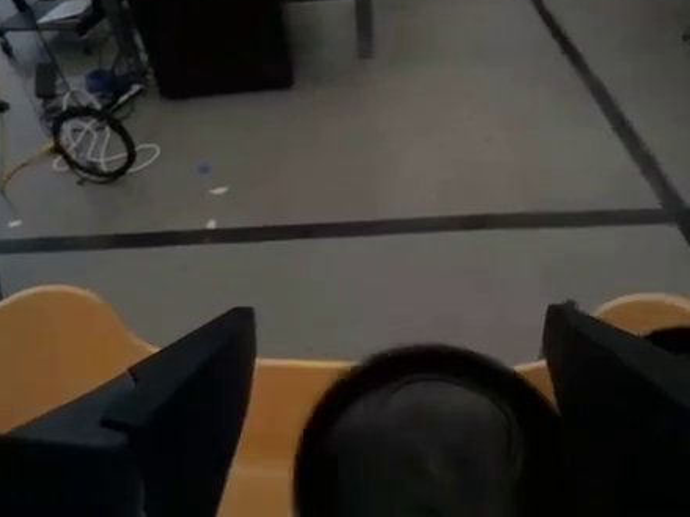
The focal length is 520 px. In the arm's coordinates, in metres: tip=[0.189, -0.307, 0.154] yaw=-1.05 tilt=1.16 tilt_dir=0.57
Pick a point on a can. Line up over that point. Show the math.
Can: pixel (409, 439)
Going straight down, the gripper lands at: (393, 345)
Gap right in the image ≈ 0.002 m
Gap up in the image ≈ -0.019 m
Image right, in the arm's axes = (cos(yaw), sin(yaw)) = (cos(-1.05), sin(-1.05)) = (0.498, -0.867)
Image up, in the arm's axes = (-sin(yaw), cos(yaw)) = (0.867, 0.498)
Move = gap right × image right + gap up × image up = 0.002 × (0.498, -0.867) + (-0.019) × (0.867, 0.498) = (-0.015, -0.011) m
Target = tip + move = (0.189, -0.307) + (-0.015, -0.011) = (0.174, -0.318) m
Distance to move = √((-0.015)² + (-0.011)²) = 0.019 m
Lined up to begin with (within 0.02 m)? 0.019 < 0.02, so yes
